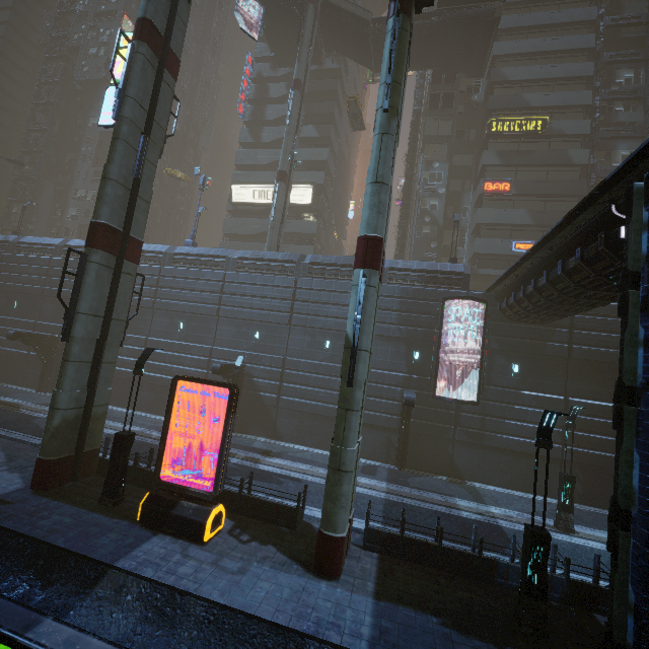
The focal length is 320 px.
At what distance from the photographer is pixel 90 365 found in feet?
42.1

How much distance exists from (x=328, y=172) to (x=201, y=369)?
28.8 metres

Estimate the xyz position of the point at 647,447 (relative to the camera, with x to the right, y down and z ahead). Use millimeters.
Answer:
(7360, 2808, 7395)

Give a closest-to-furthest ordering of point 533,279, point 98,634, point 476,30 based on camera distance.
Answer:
point 98,634 < point 533,279 < point 476,30

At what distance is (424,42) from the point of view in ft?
105

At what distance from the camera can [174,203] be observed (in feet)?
174

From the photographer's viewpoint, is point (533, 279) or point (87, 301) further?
point (533, 279)

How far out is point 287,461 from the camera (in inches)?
741

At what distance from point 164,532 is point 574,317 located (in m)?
23.6

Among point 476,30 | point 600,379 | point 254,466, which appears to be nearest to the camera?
point 254,466

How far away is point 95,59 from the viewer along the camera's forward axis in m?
48.2

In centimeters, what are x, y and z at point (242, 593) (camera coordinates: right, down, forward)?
(-208, 684, 825)

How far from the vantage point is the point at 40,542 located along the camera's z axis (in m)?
9.20

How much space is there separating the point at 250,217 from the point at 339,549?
126 feet

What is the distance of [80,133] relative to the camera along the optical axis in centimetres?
5094

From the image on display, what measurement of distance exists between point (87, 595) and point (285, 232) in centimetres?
3475

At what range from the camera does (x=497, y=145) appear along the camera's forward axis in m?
32.2

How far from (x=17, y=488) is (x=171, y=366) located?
14081 millimetres

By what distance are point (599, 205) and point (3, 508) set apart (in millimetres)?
21262

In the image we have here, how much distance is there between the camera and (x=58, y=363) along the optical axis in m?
28.1

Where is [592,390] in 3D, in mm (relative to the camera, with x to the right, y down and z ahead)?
(15976, 3956, 19328)

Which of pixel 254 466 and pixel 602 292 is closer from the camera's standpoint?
pixel 602 292

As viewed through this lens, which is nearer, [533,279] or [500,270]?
[533,279]
